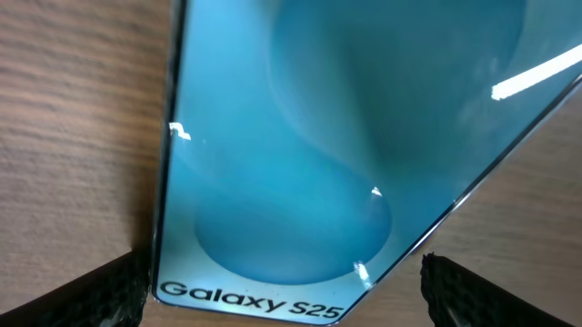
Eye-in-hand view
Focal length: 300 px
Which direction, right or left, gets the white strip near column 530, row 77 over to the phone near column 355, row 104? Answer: left
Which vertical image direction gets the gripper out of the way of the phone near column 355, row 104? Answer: down
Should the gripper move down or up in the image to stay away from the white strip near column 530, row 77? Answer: down
